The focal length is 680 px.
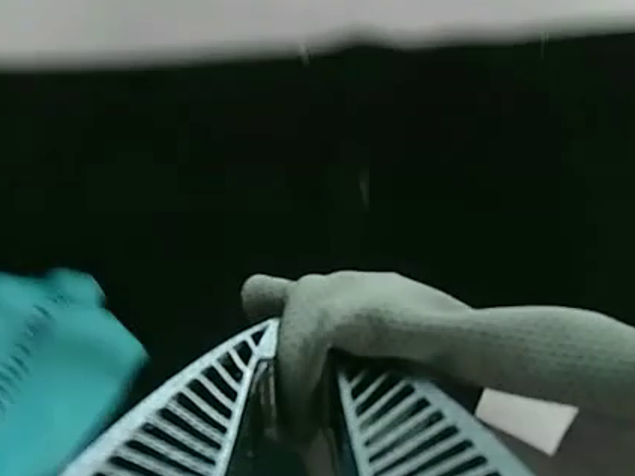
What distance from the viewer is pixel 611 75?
46.2cm

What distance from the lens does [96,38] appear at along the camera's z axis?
55.2 cm

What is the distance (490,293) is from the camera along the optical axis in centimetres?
44.0

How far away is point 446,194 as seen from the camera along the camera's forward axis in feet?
1.560

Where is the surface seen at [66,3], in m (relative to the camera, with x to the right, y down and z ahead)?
(-0.191, -0.180, 0.537)

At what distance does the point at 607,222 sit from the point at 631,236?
18mm

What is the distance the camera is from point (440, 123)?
48.1cm

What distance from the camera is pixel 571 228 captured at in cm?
44.2

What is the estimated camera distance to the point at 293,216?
49.6 cm

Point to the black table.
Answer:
(565,176)

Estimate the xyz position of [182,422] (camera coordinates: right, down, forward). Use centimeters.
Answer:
(-2.0, 2.7, 10.1)

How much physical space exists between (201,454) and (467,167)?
1.337ft

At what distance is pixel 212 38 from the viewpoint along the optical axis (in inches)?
21.35
